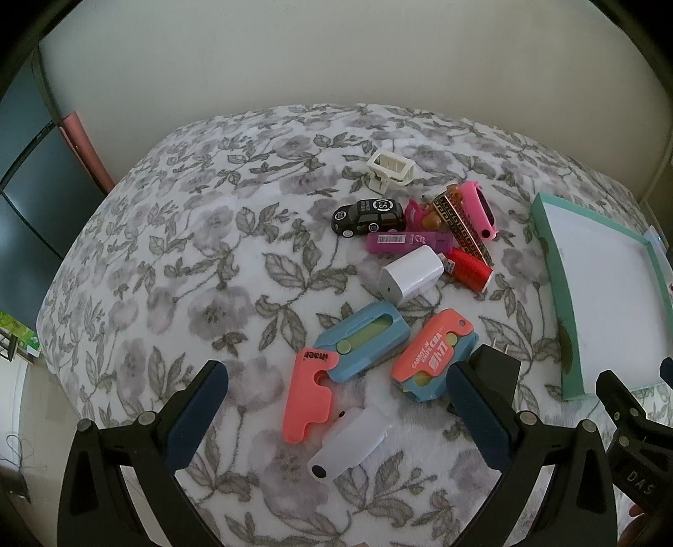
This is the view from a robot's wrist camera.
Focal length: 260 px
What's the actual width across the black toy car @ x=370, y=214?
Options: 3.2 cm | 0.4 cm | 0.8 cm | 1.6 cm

3.2 cm

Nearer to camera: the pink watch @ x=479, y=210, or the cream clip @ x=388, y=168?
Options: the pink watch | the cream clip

the pink watch

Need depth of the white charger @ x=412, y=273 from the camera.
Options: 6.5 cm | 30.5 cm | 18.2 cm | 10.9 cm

18.2 cm

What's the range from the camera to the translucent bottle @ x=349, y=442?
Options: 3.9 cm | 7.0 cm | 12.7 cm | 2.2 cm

12.7 cm

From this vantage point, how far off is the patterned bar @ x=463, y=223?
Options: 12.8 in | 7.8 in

7.8 in

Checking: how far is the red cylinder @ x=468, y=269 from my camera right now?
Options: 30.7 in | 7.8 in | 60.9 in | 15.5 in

7.8 in

